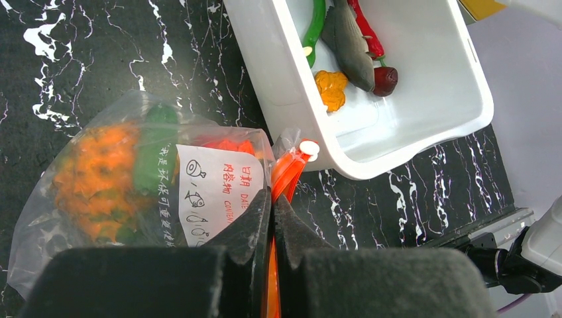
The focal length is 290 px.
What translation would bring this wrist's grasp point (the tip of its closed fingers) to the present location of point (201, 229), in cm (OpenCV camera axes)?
(-4.0, 2.0, 1.3)

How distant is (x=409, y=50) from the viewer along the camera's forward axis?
0.469 metres

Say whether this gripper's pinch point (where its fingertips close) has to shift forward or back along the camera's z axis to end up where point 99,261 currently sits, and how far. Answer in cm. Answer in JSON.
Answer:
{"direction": "back", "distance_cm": 11.5}

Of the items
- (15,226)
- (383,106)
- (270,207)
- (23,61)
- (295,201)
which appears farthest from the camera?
(383,106)

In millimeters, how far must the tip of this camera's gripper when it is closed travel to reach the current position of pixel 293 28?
184

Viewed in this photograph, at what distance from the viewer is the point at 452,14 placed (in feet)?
1.327

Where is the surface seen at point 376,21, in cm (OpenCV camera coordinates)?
(17.6, -24.6, 49.9)

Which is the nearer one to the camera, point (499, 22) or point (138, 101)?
point (138, 101)

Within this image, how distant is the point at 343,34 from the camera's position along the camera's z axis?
0.461 metres

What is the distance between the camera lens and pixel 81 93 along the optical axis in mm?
304

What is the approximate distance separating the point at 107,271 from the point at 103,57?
0.360m

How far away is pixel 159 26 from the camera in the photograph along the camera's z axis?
35.6cm

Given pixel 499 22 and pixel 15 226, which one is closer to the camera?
pixel 15 226

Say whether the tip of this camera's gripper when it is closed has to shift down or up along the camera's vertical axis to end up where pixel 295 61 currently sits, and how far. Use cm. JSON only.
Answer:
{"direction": "up", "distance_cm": 11.0}

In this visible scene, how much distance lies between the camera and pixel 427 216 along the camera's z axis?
20.39 inches

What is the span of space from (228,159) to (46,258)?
23.7 cm

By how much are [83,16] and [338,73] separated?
346 mm

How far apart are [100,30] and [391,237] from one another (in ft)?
1.638

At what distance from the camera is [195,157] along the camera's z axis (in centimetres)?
16.1

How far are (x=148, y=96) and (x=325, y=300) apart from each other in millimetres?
346

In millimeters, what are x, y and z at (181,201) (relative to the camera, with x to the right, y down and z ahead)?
(-53, 22, 161)

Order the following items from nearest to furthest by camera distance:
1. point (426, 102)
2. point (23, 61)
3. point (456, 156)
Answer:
point (23, 61), point (426, 102), point (456, 156)

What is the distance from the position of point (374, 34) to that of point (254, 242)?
0.508 metres

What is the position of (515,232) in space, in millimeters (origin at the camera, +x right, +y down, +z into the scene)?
(542, 159, 640)

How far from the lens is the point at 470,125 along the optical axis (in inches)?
14.71

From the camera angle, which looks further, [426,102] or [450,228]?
[450,228]

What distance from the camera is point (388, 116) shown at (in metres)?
0.505
